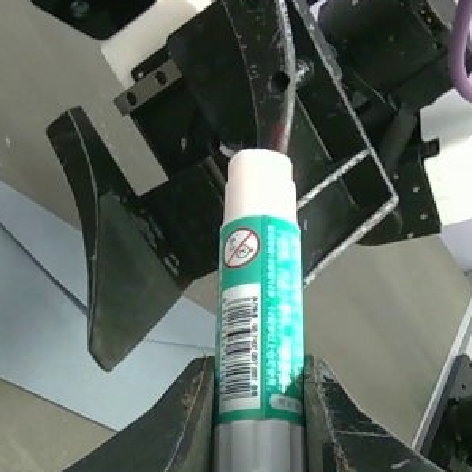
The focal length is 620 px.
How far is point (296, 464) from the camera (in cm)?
11.8
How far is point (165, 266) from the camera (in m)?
0.295
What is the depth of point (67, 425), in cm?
33.1
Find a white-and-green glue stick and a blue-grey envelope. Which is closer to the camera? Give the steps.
White-and-green glue stick: pixel (262, 301), depth ≈ 13.2 cm
Blue-grey envelope: pixel (2, 285), depth ≈ 33.5 cm
Depths: 13.2 < 33.5
Answer: white-and-green glue stick
